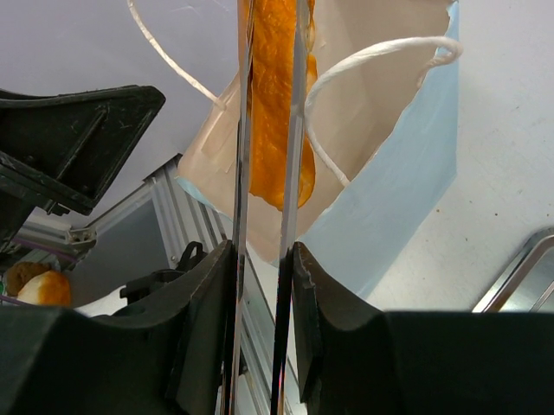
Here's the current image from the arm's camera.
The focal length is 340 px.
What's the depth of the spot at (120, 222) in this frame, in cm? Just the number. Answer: 67.7
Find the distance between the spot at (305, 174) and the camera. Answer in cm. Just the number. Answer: 16.3
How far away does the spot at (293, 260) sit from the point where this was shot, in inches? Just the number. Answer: 5.3
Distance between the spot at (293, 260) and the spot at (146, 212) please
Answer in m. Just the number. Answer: 0.582
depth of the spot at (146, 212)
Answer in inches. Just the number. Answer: 25.8
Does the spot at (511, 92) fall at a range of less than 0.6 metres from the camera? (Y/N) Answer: Y
